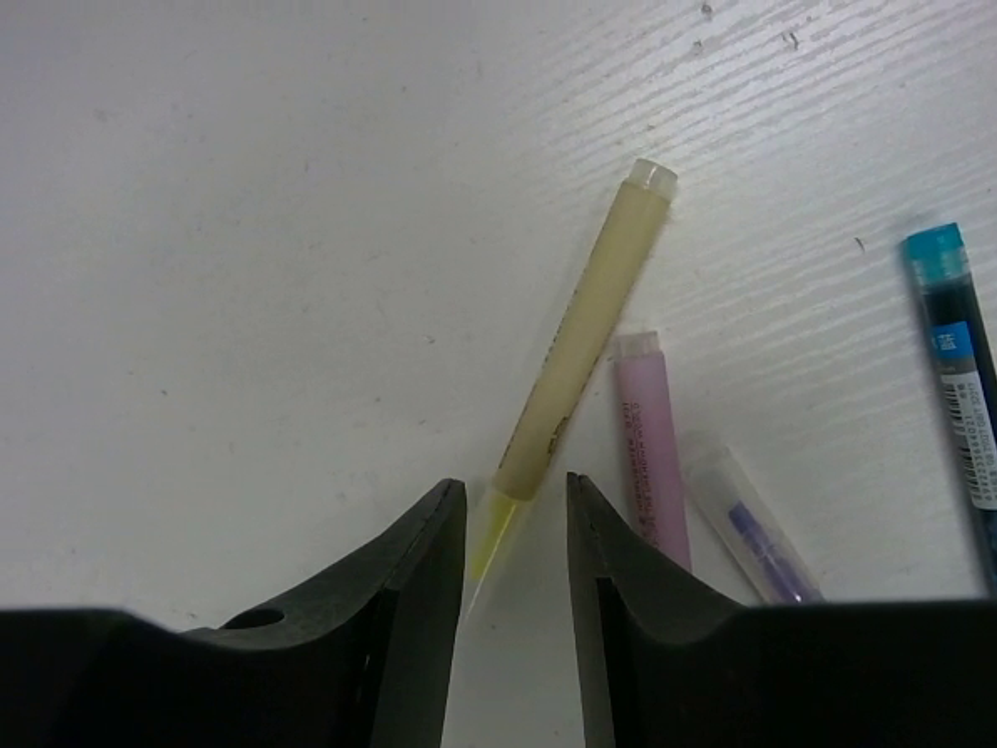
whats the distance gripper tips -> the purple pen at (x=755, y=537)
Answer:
5.5 cm
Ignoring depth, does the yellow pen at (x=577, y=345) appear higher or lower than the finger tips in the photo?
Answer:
Higher
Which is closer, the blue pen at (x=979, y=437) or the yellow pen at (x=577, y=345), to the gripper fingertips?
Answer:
The yellow pen
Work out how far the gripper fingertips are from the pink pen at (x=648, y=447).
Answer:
3.1 cm
